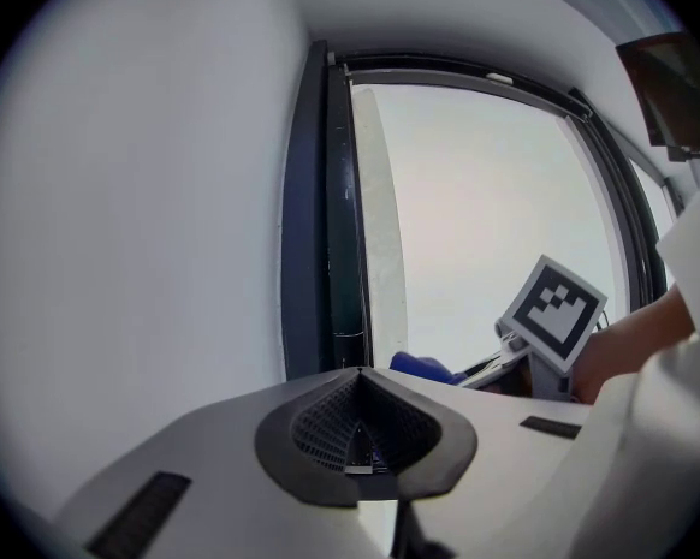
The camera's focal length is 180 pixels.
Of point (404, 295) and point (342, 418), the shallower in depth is point (342, 418).
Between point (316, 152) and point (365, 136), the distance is 8 inches.
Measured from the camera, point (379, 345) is 11 inches away.
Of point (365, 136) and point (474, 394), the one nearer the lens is point (474, 394).
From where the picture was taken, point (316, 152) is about 8 inches away.
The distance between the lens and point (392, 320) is 11 inches.
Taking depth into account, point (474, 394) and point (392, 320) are 9 inches apart.
